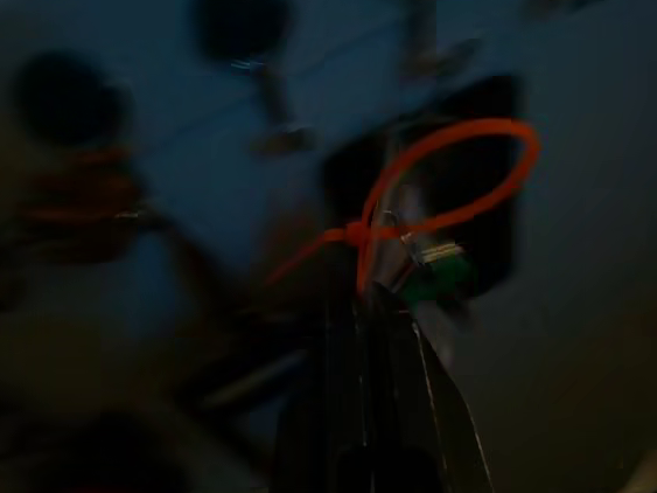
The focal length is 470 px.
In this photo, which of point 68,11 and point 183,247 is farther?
point 183,247

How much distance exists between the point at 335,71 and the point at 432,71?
0.03 m

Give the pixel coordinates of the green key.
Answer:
(434,275)

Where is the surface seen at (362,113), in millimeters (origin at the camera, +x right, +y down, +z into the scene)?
(9, -36, 127)

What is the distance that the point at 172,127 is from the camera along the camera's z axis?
0.362 ft

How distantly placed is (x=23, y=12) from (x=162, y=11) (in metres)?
0.03

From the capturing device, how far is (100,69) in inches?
3.89

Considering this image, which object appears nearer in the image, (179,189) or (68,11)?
(68,11)

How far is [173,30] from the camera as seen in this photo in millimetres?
100

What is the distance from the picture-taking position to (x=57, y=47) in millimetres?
94

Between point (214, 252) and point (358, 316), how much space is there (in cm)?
5.4

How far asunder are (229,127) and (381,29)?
0.04 m

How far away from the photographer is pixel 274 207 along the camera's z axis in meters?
0.13

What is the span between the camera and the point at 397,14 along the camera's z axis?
0.12 metres

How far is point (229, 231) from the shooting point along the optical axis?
0.13 meters

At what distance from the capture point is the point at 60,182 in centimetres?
10.6

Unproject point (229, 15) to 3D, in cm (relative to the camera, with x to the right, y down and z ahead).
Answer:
(-2.2, -5.1, 10.2)
